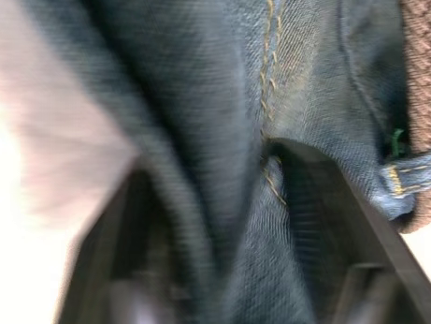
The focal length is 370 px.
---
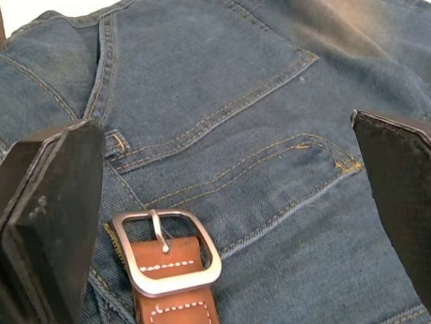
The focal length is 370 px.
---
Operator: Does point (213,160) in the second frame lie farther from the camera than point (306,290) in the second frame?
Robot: Yes.
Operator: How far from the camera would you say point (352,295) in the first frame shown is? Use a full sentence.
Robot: From the lens, point (352,295) in the first frame shown is about 67 mm away.
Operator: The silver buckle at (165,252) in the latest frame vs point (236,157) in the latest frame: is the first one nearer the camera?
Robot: Yes.
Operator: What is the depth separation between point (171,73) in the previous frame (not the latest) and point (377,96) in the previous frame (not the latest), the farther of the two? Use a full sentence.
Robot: From the camera, point (377,96) in the previous frame (not the latest) is more distant than point (171,73) in the previous frame (not the latest) by 46 mm.
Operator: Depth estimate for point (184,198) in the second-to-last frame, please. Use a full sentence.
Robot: The camera is separated from point (184,198) in the second-to-last frame by 69 mm.
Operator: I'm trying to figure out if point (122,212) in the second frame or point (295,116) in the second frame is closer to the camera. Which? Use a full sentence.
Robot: Between point (122,212) in the second frame and point (295,116) in the second frame, the lens is nearest to point (122,212) in the second frame.
